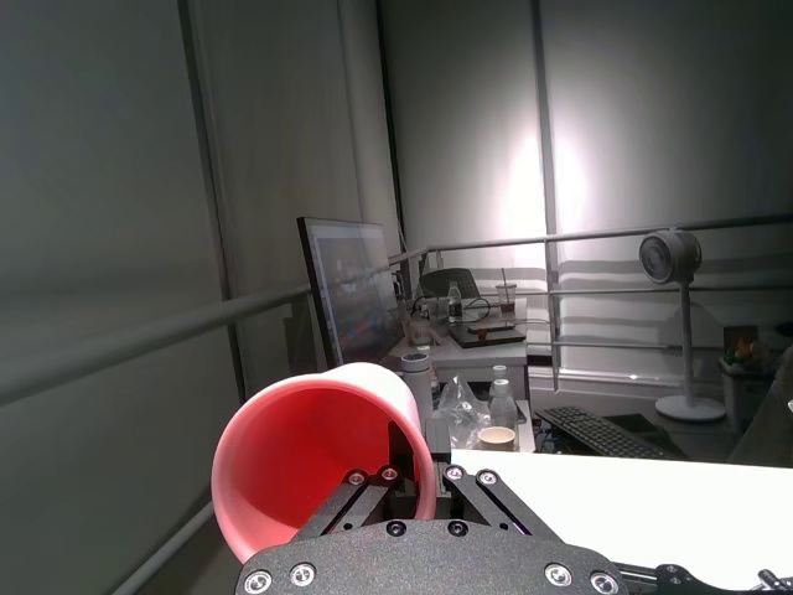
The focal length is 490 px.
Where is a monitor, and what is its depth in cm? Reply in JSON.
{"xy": [345, 253], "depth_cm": 117.5}
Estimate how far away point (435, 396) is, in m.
1.218
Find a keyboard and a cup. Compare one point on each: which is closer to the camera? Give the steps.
Keyboard: at (596, 433), depth ~ 121.1 cm
Cup: at (493, 439), depth ~ 100.3 cm
Comparison: 100.3 < 121.1
Answer: cup
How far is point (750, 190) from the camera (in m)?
2.635
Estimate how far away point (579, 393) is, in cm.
317.0
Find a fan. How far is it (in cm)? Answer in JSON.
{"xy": [670, 253], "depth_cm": 243.5}
